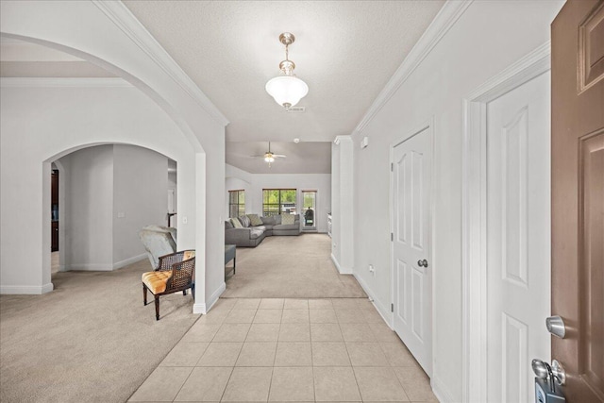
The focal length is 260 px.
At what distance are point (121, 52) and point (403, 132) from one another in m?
2.34

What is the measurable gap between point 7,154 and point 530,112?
5.99 metres

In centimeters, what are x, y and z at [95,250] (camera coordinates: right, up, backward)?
(-405, -96, -509)

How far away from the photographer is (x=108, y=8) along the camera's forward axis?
1.61 meters

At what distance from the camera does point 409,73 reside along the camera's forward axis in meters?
2.30

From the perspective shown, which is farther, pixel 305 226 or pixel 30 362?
pixel 305 226

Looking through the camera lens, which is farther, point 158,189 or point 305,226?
point 305,226

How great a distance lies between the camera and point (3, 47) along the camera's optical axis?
111 inches

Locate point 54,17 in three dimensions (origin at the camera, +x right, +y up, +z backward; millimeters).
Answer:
(-1300, 966, -1361)

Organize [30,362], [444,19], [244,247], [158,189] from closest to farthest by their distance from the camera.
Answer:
[444,19]
[30,362]
[158,189]
[244,247]

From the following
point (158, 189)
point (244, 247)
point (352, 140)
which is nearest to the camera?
point (352, 140)

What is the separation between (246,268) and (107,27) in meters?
4.47

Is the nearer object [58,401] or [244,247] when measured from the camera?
[58,401]

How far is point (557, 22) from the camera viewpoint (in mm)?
780

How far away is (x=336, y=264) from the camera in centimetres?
545

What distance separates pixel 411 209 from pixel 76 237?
6.12m

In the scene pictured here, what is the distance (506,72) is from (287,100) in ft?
4.65

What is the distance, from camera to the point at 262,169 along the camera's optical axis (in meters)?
10.9

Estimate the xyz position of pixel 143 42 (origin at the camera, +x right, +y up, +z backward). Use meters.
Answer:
(-1.21, 1.21, -1.99)

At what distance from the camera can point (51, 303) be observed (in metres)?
3.47

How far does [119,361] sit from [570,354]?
9.70 ft

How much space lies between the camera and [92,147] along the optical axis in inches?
201

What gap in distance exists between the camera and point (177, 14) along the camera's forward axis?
1757 mm
